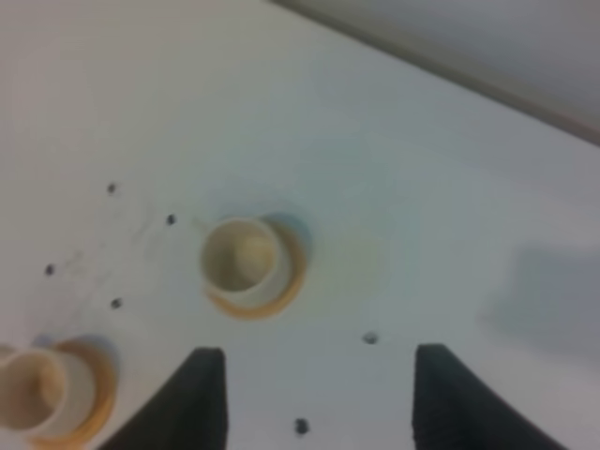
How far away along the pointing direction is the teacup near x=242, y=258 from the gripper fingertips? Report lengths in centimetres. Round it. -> 26 centimetres
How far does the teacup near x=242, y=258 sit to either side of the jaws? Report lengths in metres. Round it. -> 0.04 metres left
